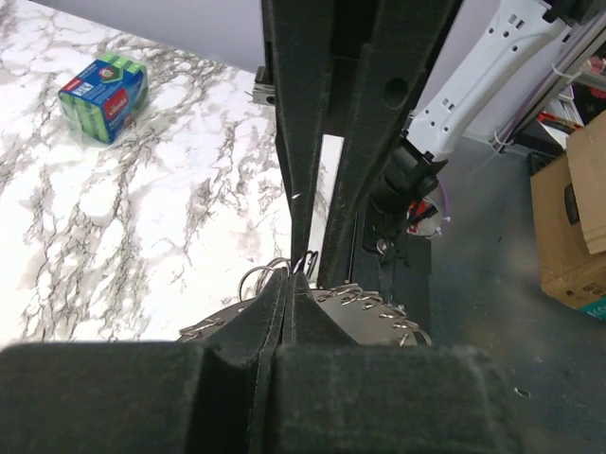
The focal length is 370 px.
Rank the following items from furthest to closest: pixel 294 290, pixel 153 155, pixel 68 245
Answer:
pixel 153 155 > pixel 68 245 > pixel 294 290

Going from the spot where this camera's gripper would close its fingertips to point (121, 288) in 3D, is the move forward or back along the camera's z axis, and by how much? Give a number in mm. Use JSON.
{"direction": "forward", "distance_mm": 302}

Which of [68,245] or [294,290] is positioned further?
[68,245]

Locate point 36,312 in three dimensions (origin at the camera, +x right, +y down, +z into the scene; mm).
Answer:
(-303, 91, 413)

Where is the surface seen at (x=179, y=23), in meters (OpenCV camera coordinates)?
(-0.251, -0.416, 0.732)

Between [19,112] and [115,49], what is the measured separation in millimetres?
220

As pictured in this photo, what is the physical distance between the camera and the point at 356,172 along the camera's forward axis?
0.134m

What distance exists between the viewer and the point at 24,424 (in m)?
0.029

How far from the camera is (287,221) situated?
56.6cm

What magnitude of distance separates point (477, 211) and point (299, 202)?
62.3 cm

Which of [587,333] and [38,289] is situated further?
[587,333]

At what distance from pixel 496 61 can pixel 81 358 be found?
48.7 cm

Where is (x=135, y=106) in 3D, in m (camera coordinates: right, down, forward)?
(-0.270, -0.199, 0.586)

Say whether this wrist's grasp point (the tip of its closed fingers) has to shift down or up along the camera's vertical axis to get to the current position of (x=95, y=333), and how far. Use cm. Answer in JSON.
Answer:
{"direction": "down", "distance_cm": 9.7}

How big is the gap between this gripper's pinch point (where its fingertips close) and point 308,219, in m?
0.025

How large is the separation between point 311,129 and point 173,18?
2.485 ft

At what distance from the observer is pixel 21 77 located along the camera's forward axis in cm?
59.5

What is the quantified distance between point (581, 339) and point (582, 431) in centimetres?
14.1

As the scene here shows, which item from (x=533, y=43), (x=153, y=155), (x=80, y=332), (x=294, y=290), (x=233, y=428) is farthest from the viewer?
(x=153, y=155)

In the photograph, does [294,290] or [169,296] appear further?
[169,296]

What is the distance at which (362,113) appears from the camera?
0.124 metres

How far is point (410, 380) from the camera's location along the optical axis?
0.031 meters

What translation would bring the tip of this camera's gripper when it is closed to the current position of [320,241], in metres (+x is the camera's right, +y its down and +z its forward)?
(0.029, -0.003, 0.410)

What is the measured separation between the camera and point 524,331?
55.6cm

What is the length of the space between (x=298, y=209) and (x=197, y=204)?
428 mm

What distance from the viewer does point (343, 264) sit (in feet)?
1.809

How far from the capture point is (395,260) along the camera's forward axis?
0.571 metres
